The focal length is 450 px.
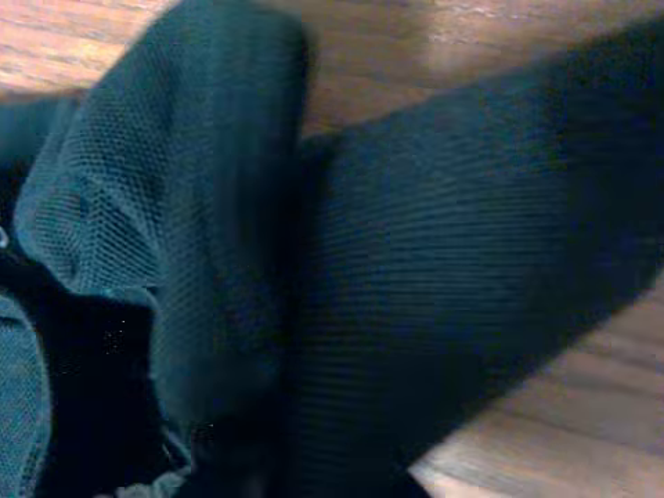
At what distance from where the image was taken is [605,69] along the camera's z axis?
3.47 inches

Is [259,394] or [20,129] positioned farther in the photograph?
[20,129]

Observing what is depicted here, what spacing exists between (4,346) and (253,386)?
0.076 m

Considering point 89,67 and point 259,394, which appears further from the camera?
point 89,67

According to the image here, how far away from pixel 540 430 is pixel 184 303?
0.082 m

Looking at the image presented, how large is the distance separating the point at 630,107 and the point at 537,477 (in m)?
0.080

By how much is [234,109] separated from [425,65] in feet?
0.139

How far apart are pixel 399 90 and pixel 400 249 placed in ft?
0.120

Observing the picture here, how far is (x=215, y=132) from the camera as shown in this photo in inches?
3.59

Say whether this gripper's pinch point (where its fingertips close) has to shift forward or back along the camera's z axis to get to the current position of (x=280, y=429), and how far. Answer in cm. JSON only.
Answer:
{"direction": "back", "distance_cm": 2.2}

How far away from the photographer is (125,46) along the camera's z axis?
10.8 centimetres

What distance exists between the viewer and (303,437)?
0.070 m

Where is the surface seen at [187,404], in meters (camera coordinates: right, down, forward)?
(-0.028, 0.031, 0.086)

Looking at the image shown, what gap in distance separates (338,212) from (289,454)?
0.047 metres

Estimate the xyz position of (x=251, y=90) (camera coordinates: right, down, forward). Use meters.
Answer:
(-0.017, -0.033, 0.093)

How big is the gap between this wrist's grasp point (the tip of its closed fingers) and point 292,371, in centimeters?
1.1

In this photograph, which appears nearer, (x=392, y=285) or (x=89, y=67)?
(x=392, y=285)

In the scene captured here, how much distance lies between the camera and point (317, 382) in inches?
3.47

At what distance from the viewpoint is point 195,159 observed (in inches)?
3.59

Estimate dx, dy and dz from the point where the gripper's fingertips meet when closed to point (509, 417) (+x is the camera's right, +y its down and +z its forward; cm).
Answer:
(4.7, 0.3, 0.8)

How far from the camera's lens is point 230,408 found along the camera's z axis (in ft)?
0.286

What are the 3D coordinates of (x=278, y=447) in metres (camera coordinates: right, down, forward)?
(-0.008, 0.030, 0.067)

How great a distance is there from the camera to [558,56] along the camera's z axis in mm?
92

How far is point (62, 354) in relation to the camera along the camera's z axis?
0.354 feet

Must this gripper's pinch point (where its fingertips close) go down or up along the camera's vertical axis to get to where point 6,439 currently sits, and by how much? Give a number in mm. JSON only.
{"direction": "down", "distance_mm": 19}
